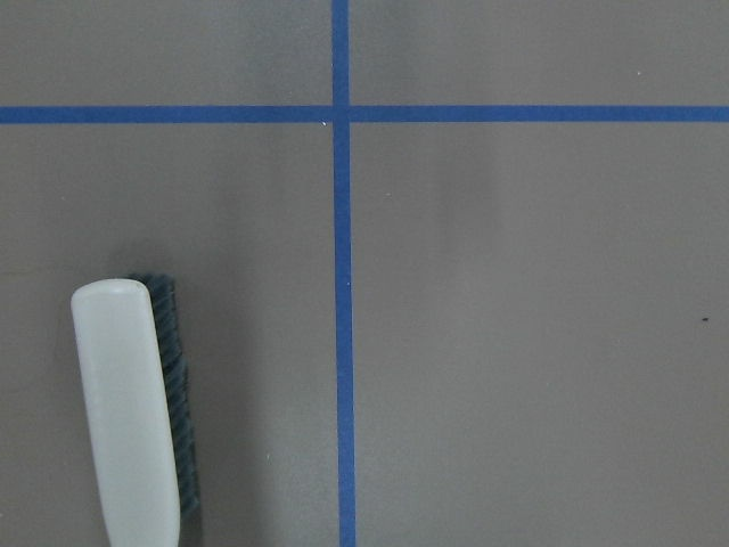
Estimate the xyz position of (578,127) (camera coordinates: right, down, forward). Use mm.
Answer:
(131, -89, 324)

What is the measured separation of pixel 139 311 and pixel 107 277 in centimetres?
6.7

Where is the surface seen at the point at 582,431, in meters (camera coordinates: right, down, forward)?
(0.136, 0.100, 0.330)

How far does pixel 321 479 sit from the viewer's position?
32.1cm

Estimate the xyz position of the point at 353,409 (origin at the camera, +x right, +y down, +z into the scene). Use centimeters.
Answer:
(-0.7, 8.4, 32.1)

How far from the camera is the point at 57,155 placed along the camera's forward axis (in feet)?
1.001

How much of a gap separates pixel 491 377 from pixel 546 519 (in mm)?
97

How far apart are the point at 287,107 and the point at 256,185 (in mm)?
49

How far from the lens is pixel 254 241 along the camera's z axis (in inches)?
12.37

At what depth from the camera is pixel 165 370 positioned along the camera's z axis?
29.7cm

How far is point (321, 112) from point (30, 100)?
0.551 feet

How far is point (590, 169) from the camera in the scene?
0.325 meters

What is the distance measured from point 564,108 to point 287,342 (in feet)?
0.726

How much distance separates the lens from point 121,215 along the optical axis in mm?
309

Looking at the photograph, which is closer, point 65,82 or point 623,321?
point 65,82

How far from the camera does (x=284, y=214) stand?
31.5 centimetres

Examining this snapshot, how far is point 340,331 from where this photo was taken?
319mm

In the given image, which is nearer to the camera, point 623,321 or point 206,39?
point 206,39

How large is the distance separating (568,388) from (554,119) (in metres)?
0.167

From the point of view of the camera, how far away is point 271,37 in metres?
0.311
